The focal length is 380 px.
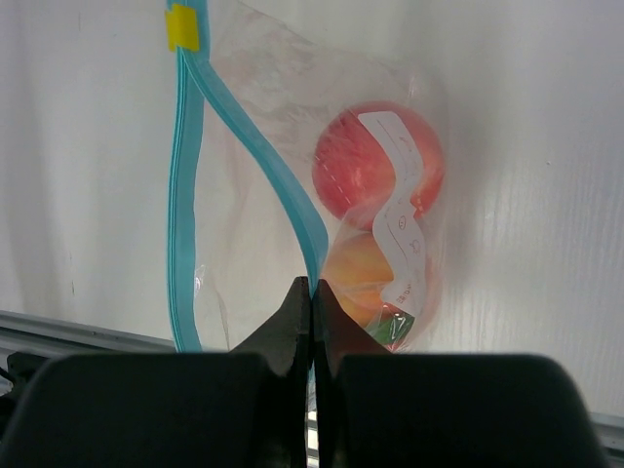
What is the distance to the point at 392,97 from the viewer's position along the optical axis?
0.907 ft

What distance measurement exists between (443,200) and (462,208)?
0.015m

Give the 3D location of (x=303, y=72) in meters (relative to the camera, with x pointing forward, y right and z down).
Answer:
(0.297, -0.010, -0.129)

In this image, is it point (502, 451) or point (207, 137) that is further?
point (207, 137)

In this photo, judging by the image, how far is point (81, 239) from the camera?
41.3cm

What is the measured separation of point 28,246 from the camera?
0.447 metres

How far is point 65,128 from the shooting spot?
1.298ft

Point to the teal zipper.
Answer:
[292,200]

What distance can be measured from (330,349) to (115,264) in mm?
386

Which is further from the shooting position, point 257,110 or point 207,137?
point 207,137

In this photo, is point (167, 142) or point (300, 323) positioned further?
point (167, 142)

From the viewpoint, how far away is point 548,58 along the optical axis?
0.786 ft

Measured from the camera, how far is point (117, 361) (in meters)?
0.034

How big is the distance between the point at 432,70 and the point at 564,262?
159mm

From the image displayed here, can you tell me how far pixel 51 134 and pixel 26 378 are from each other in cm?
29.9

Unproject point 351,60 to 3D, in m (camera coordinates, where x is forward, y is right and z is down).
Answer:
(0.283, 0.026, -0.132)

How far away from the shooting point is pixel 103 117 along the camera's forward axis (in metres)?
0.375

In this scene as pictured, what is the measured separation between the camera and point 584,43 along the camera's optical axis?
232mm
